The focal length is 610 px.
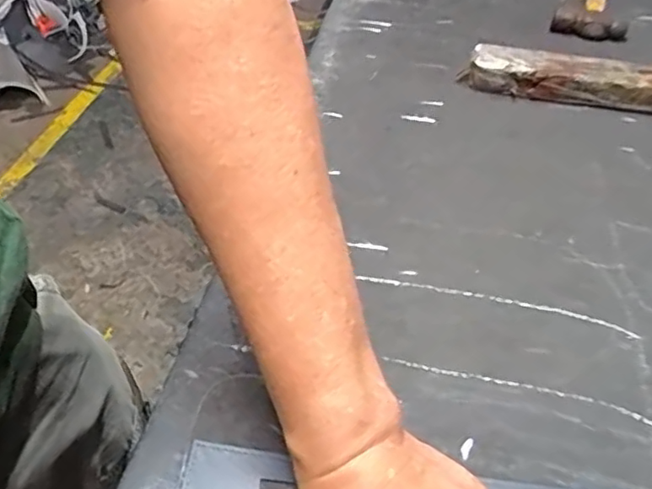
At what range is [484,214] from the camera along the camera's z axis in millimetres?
464

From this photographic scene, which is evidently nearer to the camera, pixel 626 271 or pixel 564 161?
pixel 626 271

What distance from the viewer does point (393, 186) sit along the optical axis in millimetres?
481

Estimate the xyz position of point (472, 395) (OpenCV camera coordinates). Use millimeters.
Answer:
(81, 84, 344)

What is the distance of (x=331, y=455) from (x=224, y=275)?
8.9 cm

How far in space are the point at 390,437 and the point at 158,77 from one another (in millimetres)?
183

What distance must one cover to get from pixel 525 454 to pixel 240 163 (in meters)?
0.209

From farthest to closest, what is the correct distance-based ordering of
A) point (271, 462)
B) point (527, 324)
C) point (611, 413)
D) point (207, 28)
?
1. point (527, 324)
2. point (611, 413)
3. point (271, 462)
4. point (207, 28)

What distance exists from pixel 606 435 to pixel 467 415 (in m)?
0.072

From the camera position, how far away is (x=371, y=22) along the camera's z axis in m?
0.692

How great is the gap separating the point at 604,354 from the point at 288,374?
0.214 metres

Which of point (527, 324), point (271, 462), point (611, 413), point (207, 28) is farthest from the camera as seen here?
point (527, 324)

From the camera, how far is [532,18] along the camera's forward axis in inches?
28.54

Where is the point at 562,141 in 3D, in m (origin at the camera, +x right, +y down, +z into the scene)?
(0.205, -0.090, 0.548)

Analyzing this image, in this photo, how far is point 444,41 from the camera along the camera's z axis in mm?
683

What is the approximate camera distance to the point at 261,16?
0.803 feet

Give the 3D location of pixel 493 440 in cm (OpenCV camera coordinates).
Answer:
(8.7, 10.3, 32.4)

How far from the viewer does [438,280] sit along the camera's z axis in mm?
406

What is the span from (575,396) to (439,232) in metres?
0.146

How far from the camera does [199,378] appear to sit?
0.338 metres

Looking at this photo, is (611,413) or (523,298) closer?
(611,413)

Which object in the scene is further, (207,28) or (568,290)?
(568,290)

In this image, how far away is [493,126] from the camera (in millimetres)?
561
